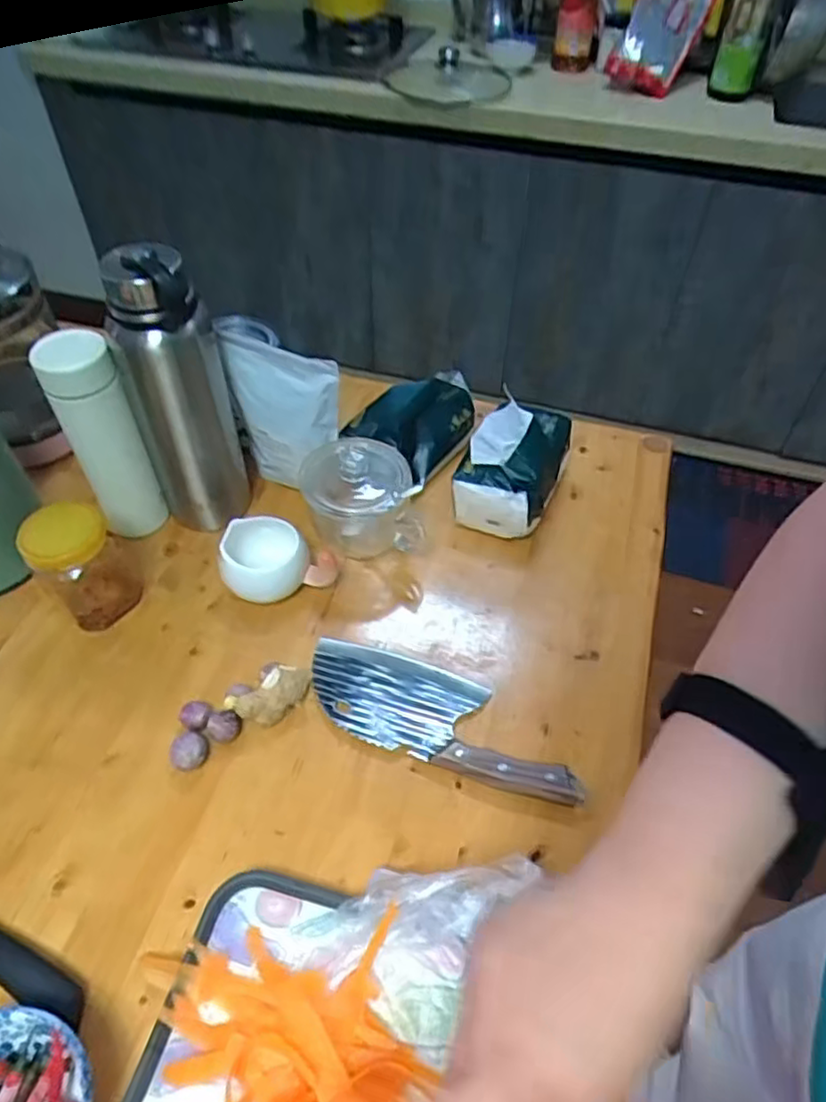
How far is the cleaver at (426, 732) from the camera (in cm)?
59.6
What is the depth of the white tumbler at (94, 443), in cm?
66.0
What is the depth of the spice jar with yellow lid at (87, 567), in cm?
62.9
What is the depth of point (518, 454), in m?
0.684
